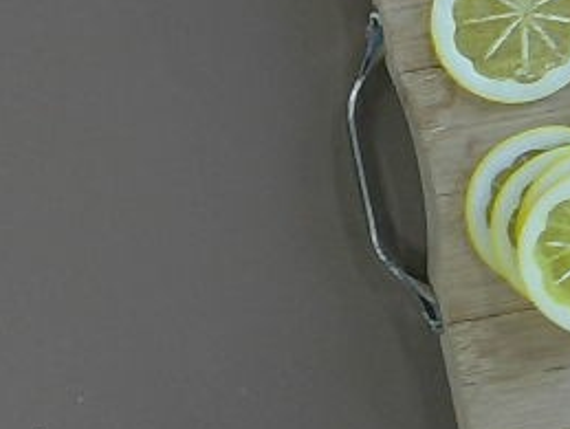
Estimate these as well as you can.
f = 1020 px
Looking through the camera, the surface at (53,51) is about 36.7 centimeters away.
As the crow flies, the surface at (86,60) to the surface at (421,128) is 12.3 centimeters.
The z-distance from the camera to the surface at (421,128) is 36.4 centimeters.
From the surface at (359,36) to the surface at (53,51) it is 11.2 centimeters.
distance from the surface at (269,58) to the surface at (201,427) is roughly 13.8 centimeters
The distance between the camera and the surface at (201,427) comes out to 38.3 centimeters.
